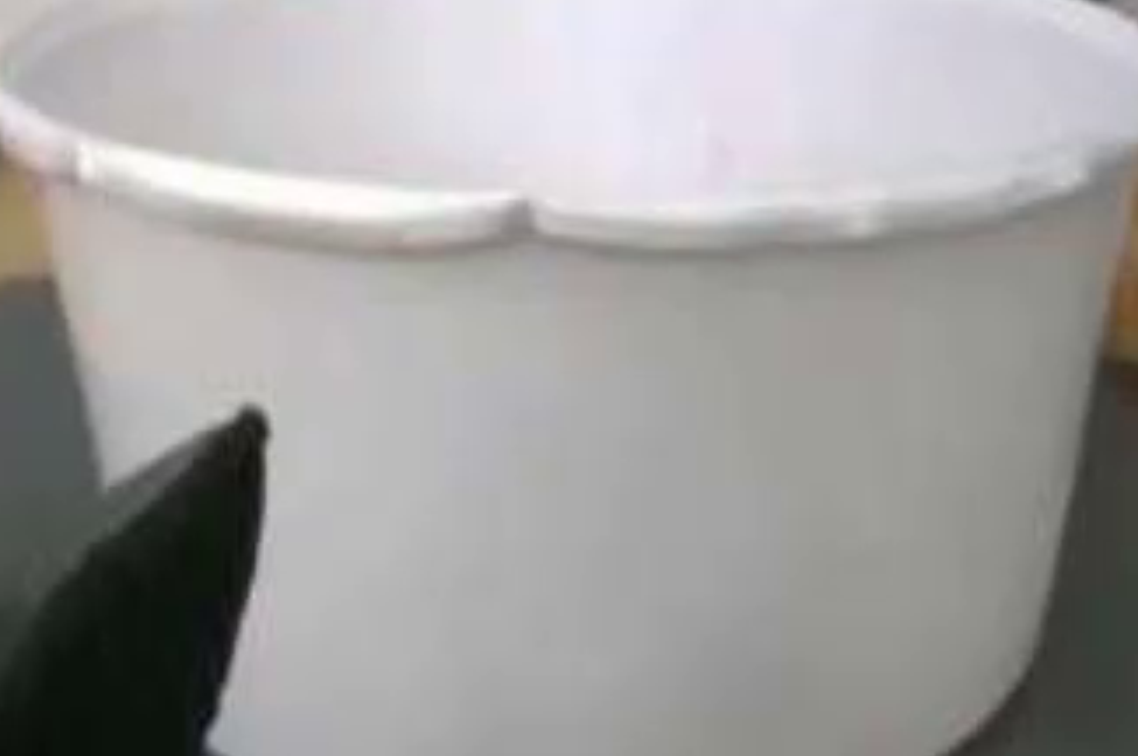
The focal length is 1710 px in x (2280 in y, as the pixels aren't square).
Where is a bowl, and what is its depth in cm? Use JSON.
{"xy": [611, 341], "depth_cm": 24.5}
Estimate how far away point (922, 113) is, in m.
0.401
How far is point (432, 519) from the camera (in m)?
0.259
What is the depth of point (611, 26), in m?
0.435
